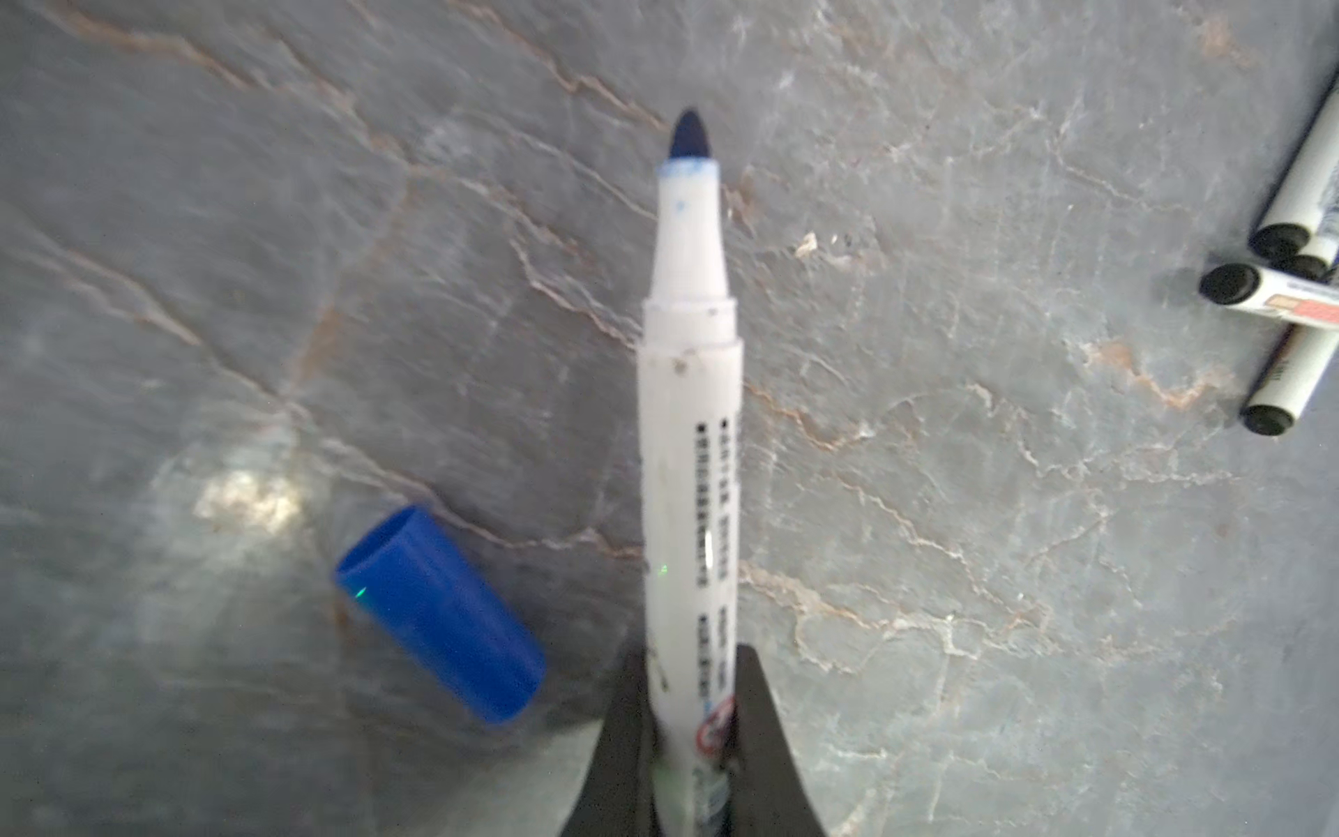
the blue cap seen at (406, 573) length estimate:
3.9 centimeters
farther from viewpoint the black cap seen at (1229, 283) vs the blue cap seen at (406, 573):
the black cap
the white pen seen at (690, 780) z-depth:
6.7 centimeters
